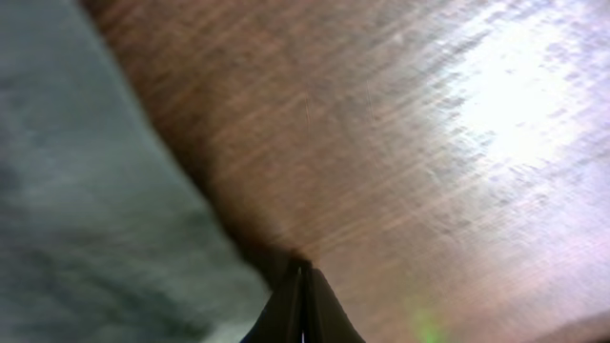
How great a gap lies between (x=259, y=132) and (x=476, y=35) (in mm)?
51

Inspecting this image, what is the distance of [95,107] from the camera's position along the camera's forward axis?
6.5cm

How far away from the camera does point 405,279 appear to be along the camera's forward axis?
10.3cm

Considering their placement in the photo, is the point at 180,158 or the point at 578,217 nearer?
the point at 180,158

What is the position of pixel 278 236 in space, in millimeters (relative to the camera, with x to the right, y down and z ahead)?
(-7, 19, 89)

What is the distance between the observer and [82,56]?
0.060 meters

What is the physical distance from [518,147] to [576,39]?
0.026 meters

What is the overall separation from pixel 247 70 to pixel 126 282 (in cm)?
7.4

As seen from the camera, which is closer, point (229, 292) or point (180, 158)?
point (180, 158)

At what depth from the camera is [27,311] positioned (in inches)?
3.70

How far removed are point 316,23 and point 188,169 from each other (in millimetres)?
45

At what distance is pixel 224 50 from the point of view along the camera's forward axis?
6.2cm

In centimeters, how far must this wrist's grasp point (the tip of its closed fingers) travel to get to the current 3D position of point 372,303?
3.1

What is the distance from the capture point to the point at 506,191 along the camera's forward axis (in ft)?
0.286

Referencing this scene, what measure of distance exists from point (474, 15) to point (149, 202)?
3.38 inches

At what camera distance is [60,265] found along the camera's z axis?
8.7cm

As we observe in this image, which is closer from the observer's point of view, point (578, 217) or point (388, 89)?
point (388, 89)

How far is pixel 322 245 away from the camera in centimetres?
9.2

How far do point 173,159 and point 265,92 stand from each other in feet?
0.091

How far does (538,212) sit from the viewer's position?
0.303 feet

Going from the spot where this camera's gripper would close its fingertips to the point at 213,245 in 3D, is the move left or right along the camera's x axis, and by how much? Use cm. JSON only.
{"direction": "left", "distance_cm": 2.5}

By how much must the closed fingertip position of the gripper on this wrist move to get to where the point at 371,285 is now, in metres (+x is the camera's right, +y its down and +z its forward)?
(0.023, 0.004, 0.009)

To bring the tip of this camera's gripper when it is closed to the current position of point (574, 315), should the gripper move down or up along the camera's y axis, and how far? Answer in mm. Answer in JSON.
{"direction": "down", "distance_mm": 23}

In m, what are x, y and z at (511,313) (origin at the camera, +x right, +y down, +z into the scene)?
(0.081, 0.056, 0.119)

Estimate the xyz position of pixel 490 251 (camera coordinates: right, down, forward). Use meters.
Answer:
(0.061, 0.026, 0.099)
